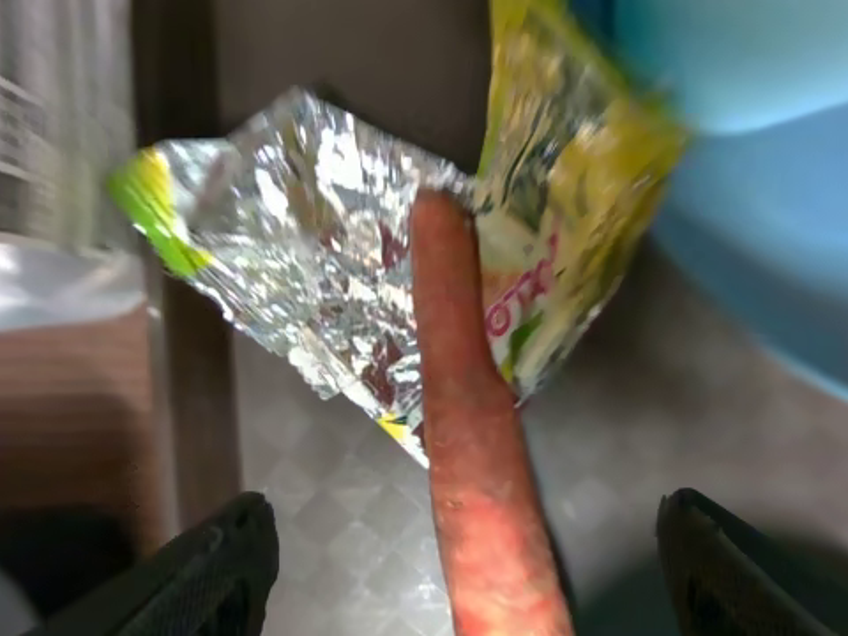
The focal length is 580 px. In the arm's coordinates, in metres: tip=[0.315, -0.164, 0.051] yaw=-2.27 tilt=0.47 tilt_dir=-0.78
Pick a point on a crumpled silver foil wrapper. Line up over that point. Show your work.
Crumpled silver foil wrapper: at (318, 248)
Where the gripper would land: (453, 473)
Error right in the picture ≈ -0.033 m
Error up in the picture ≈ 0.050 m
Picture right, in the arm's axes = (cos(yaw), sin(yaw)) = (cos(-2.27), sin(-2.27)) = (-0.644, -0.765)
Picture up, in the arm's axes = (-sin(yaw), cos(yaw)) = (0.765, -0.644)
Move = error right × picture right + error up × picture up = -0.033 × (-0.644, -0.765) + 0.050 × (0.765, -0.644) = (0.060, -0.007) m
Target = tip + move = (0.315, -0.164) + (0.060, -0.007) = (0.375, -0.171) m
Length of the move = √(0.060² + (-0.007)²) = 0.060 m
Already lined up (within 0.02 m)? 0.060 ≥ 0.02, so no
